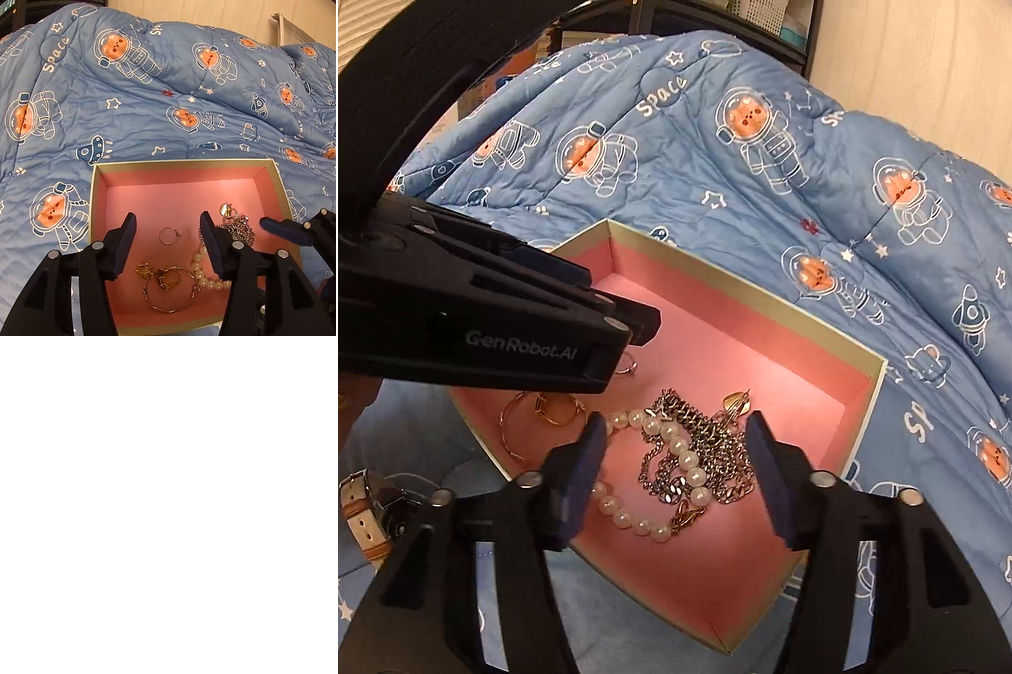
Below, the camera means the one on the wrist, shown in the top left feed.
[request] how far away is the blue quilt at 117,109 from the camera in this shot
Reply in plain English.
[reply] The z-distance from the camera to the blue quilt at 117,109 is 254 mm.
[request] how far away is the gold heart pendant at 225,210 from the blue quilt at 117,109
Reply in plain English.
[reply] As the crow flies, the blue quilt at 117,109 to the gold heart pendant at 225,210 is 232 mm.
[request] Estimate depth: the gold charm at 144,271. Reply in plain English.
[reply] Relative to the camera, the gold charm at 144,271 sits at a depth of 131 mm.
[request] If I'm looking through this camera, how far away is the gold heart pendant at 225,210? Reply in plain English.
[reply] The distance from the camera to the gold heart pendant at 225,210 is 174 mm.
[request] Which is further into the scene, the open pink-lined box at 269,189 or pixel 111,86? Reply in plain English.
[reply] Between pixel 111,86 and the open pink-lined box at 269,189, the one that lies farther from the camera is pixel 111,86.
